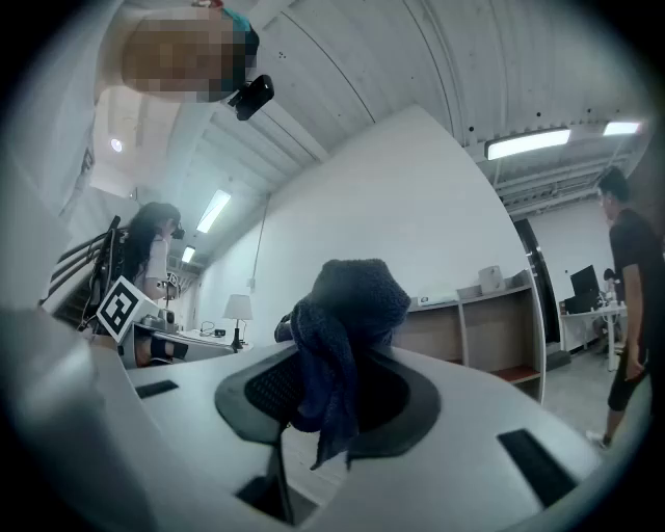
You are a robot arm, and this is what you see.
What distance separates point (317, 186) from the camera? It's 53.0 in away.
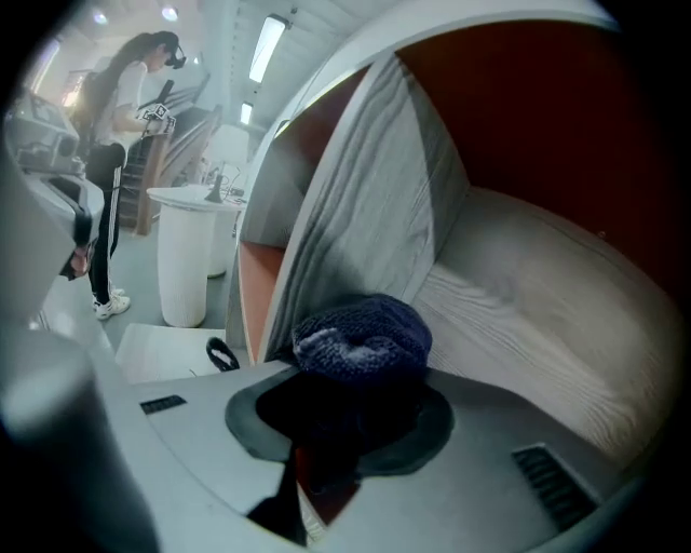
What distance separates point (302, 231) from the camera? It's 2.5 in away.
